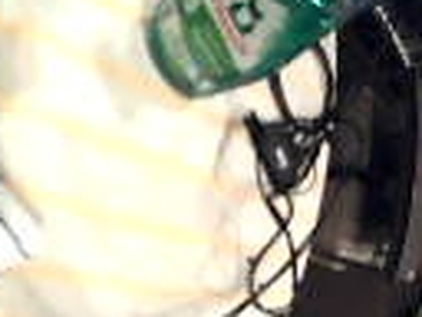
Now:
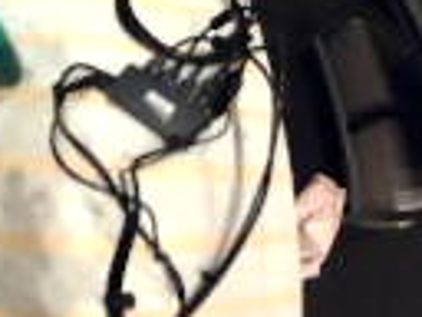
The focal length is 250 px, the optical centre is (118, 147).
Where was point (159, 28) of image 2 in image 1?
[292, 98]
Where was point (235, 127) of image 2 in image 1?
[300, 183]
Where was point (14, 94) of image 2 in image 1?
[191, 107]
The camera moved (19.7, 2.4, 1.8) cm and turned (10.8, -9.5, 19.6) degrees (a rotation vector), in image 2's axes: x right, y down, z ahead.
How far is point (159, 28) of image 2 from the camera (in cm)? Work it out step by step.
Same point in image 1: (292, 98)
Lens distortion: too large to triangulate
Depth by eye ≈ 24.2 cm
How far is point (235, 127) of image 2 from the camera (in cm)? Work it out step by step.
Same point in image 1: (300, 183)
Lens distortion: too large to triangulate
Depth by eye ≈ 22.9 cm
